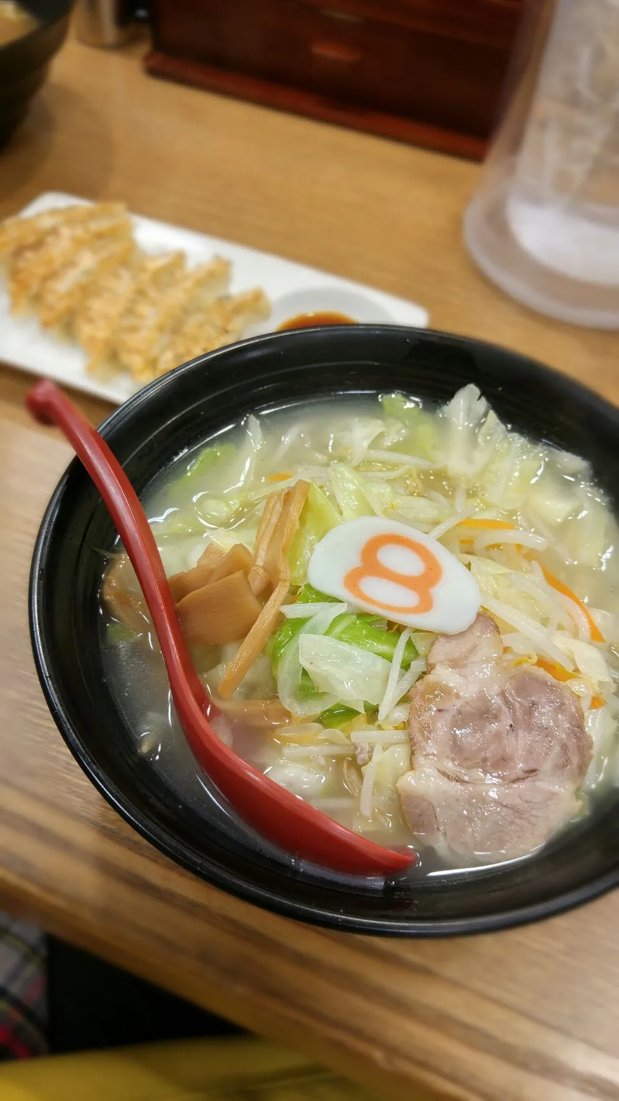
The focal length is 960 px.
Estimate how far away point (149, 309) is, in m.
0.446
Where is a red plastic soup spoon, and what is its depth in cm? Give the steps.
Pixel: (185, 680)
Edges: (35, 389), (331, 869)
Apparent size = √((331 − 35)² + (869 − 389)²) = 564 px
Actual size ≈ 16.8 cm
Distance from the camera = focal length × actual size / apparent size = 960 × 16.8 / 564 = 28.6 cm
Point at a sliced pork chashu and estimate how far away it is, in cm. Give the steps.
Pixel: (490, 751)
Edges: (479, 616), (501, 859)
Apparent size = √((501 − 479)² + (859 − 616)²) = 244 px
Actual size ≈ 7.6 cm
Distance from the camera = focal length × actual size / apparent size = 960 × 7.6 / 244 = 29.9 cm
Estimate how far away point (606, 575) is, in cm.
35.8
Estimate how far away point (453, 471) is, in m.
0.376
